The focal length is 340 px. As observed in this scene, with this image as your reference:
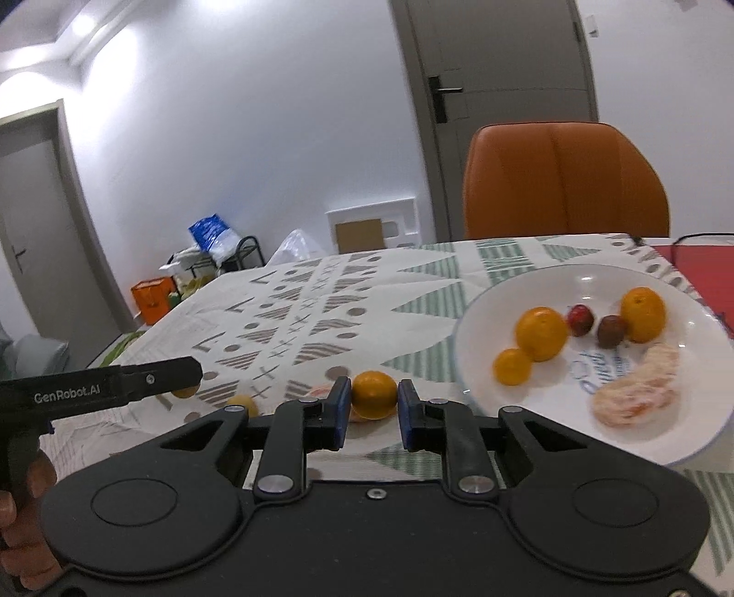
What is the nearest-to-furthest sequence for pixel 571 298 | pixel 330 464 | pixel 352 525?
pixel 352 525 → pixel 330 464 → pixel 571 298

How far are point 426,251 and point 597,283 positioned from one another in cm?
24.4

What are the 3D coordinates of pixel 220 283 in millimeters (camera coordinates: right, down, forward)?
(-265, -34, 538)

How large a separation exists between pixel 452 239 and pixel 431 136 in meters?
0.525

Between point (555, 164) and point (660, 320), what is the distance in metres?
0.552

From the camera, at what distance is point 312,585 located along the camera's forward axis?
34 mm

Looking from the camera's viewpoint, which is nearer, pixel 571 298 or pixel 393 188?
pixel 571 298

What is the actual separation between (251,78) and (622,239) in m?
1.803

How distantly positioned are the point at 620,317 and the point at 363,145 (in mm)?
1546

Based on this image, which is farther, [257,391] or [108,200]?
[108,200]

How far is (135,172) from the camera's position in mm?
1788

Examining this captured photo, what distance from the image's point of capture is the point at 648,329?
193 mm

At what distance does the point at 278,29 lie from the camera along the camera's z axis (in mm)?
1266

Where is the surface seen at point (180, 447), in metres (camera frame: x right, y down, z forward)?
(-0.048, 0.035, 0.068)

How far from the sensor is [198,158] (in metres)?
1.693

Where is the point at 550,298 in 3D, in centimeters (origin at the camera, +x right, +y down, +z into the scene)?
(14.4, -0.4, 25.8)

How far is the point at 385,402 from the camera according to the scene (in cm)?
12.8

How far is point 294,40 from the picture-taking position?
1.292 meters

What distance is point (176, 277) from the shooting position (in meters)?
1.947

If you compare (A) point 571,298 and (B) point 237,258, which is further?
(B) point 237,258

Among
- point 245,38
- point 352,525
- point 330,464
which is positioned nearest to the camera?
point 352,525

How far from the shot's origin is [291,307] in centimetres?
39.0

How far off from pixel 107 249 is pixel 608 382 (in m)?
2.977
